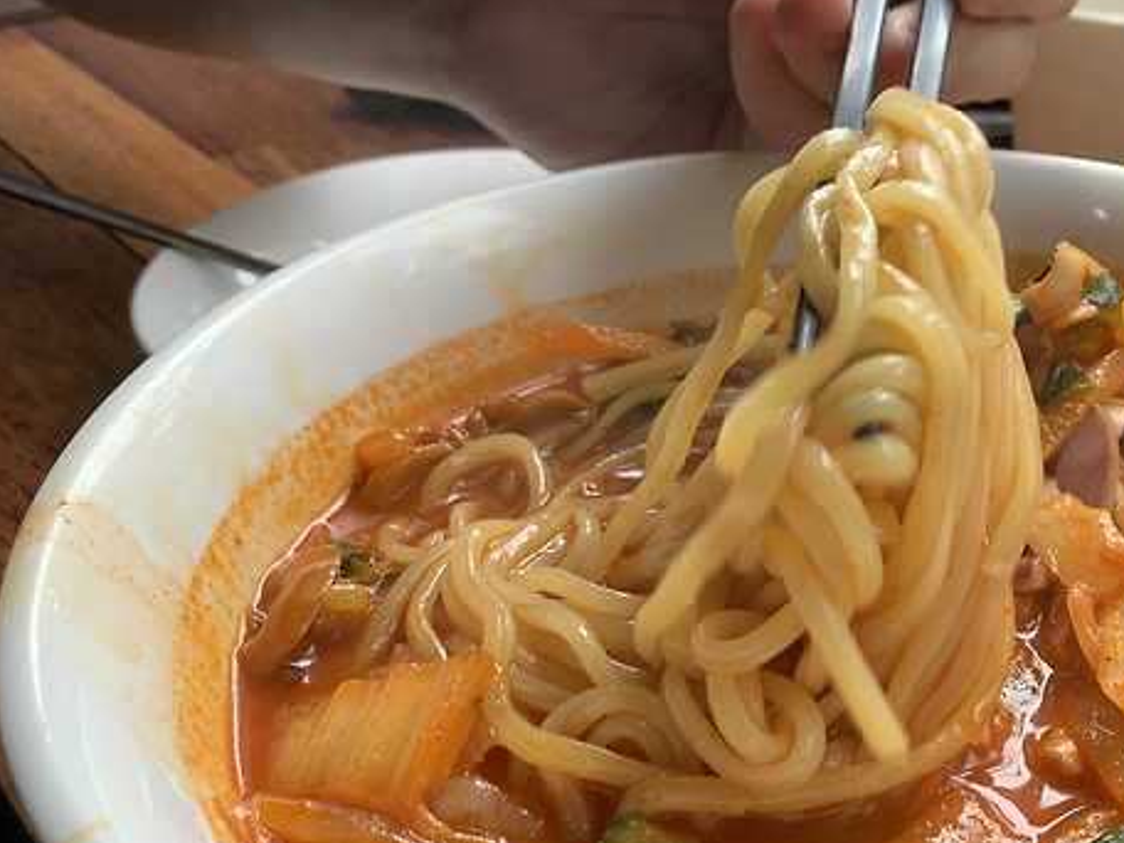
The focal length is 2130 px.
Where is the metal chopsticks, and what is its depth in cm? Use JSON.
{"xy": [873, 33], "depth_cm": 36.8}
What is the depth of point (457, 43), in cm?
48.1
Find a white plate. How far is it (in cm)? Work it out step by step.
Pixel: (306, 228)
Endpoints: (134, 301), (518, 154)
Span in pixels = sqrt((518 - 134)^2 + (301 - 154)^2) = 411 px
Actual span: about 8.9 cm
Depth = focal length * actual span / span in pixels = 2130 * 8.9 / 411 = 46.1 cm
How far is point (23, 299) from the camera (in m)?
0.449
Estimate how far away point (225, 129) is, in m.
0.550
